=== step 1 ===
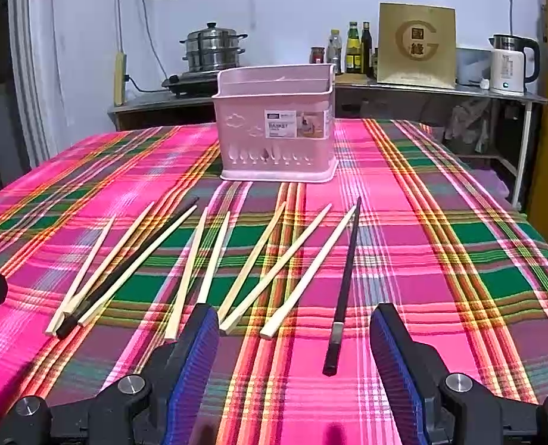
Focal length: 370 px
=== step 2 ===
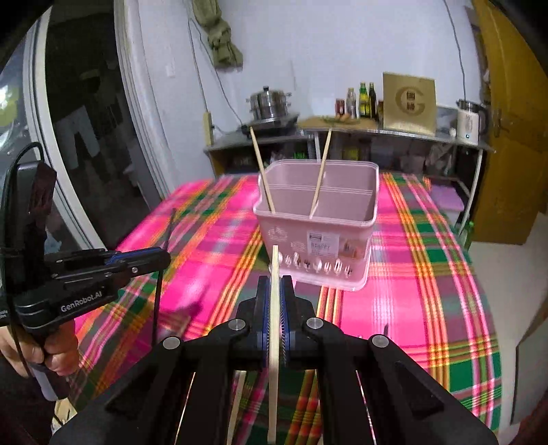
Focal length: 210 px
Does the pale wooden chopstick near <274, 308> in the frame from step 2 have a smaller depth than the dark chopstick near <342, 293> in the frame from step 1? Yes
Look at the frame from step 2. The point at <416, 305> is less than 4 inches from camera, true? No
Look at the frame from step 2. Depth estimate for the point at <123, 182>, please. 101.6 inches
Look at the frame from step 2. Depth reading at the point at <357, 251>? 8.8 inches
